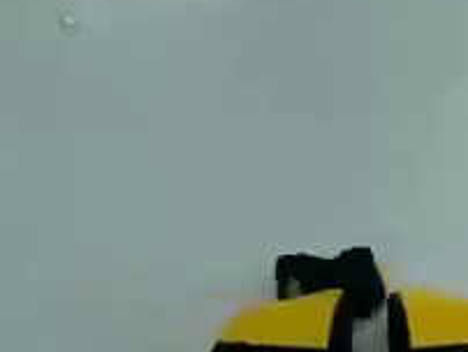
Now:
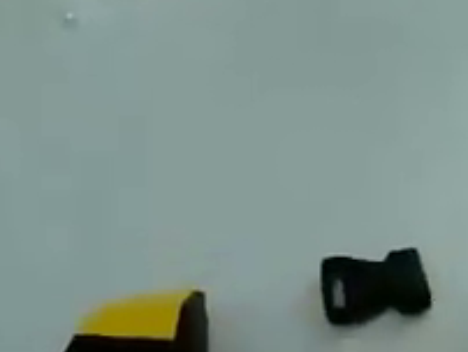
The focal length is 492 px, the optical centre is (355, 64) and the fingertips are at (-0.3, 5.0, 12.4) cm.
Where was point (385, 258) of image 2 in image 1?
[338, 256]
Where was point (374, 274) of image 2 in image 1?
[326, 272]
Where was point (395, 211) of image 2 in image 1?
[360, 216]
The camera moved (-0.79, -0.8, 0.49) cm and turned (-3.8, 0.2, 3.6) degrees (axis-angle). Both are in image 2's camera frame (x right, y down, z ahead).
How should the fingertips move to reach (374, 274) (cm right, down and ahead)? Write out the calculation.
In image 1: (326, 272)
Lens distortion: large, but it mostly cancels out here
Without the rotation = (326, 272) rotated by (3.8, -0.2, -3.6) degrees = (337, 236)
Shift in y = 236 - 274 = -38 px
Pixels from centre = 236 - 64 = 172 px
Depth = (focal length * move down - pixels from centre * move ahead) / shift = (492 * (-0.8) - 172 * 0.49) / (-38) = (-393.6 - 84.28) / (-38) = -477.88 / (-38) = 12.6 cm
Right of the camera: about 0.5 cm
Down from the camera: about 5.7 cm
From the fingertips = (right, down, depth) - fingertips = (0.5, 5.7, 12.6) - (-0.3, 5.0, 12.4) = (0.8, 0.7, 0.2) cm
If I closed now, would that point be between the fingertips? yes
